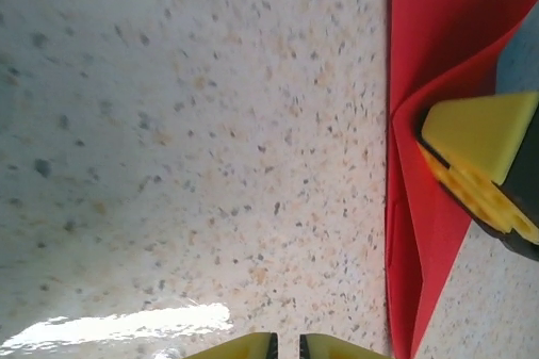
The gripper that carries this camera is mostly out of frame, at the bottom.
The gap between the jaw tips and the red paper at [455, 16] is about 16.5cm.
